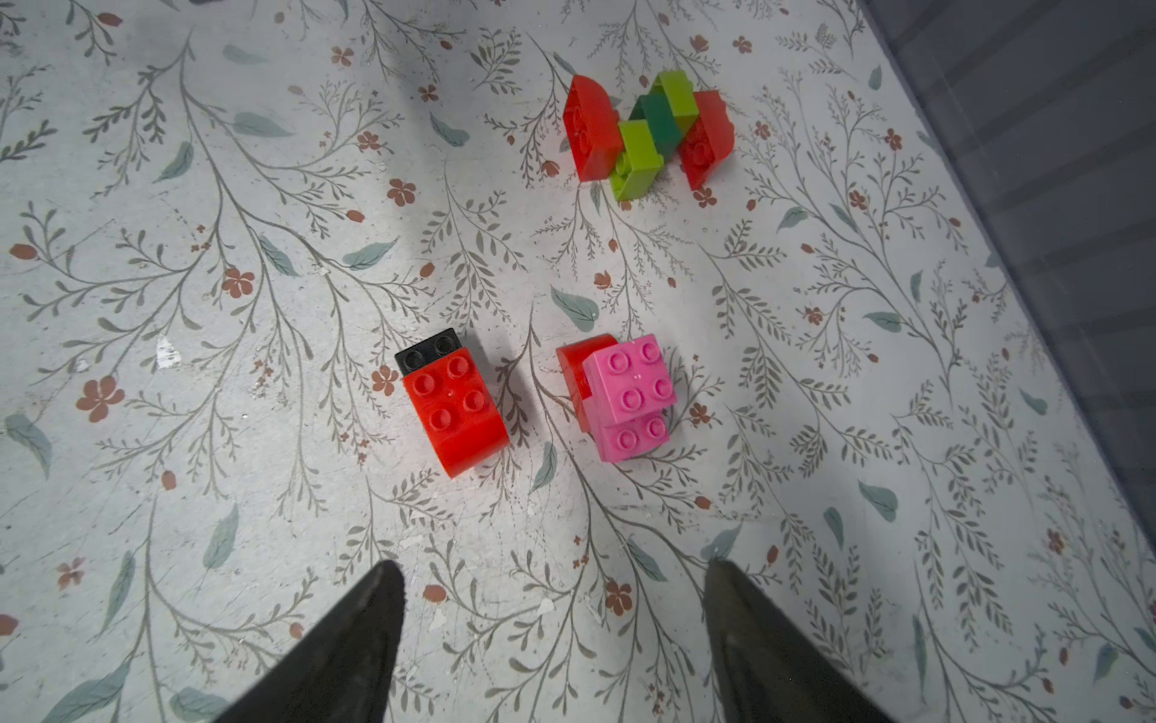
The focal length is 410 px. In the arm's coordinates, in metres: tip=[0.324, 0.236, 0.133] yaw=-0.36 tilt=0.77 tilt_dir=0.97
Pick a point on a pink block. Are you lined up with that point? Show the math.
Pink block: pixel (632, 387)
Where the gripper would land, going straight down: (506, 527)
Gap right in the picture ≈ 0.045 m
Gap up in the picture ≈ 0.059 m
Picture right, in the arm's axes = (cos(yaw), sin(yaw)) = (cos(-0.36), sin(-0.36)) = (0.936, -0.352)
Picture up, in the arm's axes = (-sin(yaw), cos(yaw)) = (0.352, 0.936)
Move = gap right * picture right + gap up * picture up = 0.045 * (0.936, -0.352) + 0.059 * (0.352, 0.936) = (0.063, 0.039) m
Goal = tip + move = (0.324, 0.236) + (0.063, 0.039) = (0.387, 0.275) m
Distance to move = sqrt(0.063^2 + 0.039^2) = 0.074 m
Lined up (within 0.02 m)? 0.074 >= 0.02, so no
